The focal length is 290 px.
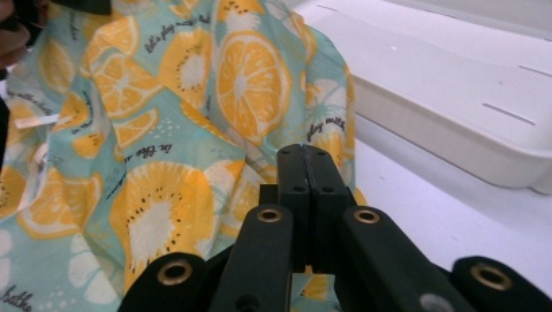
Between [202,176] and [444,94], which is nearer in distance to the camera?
[202,176]

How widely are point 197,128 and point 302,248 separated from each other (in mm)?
86

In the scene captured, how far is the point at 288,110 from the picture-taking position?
16.2 cm

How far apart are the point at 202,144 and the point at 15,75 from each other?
0.22m

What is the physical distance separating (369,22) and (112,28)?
265mm

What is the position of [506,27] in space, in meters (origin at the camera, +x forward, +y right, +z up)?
(0.285, 0.226, 0.126)

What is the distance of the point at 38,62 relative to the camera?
23.6 centimetres

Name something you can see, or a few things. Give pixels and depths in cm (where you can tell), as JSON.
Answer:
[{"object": "fabric", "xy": [158, 199]}, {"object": "white tray", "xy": [462, 152], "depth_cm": 18.3}]

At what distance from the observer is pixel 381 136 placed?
22.1 cm

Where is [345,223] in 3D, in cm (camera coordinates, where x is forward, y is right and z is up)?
(7.1, 1.7, -1.6)

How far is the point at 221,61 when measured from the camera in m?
0.16

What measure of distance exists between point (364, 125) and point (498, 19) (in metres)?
0.20

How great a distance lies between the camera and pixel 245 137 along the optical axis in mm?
154

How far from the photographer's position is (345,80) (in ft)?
0.57

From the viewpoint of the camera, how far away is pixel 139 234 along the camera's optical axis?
0.11 metres

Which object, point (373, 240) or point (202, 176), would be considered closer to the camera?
point (373, 240)

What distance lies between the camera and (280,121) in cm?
15.9

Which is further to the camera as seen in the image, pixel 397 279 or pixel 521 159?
pixel 521 159
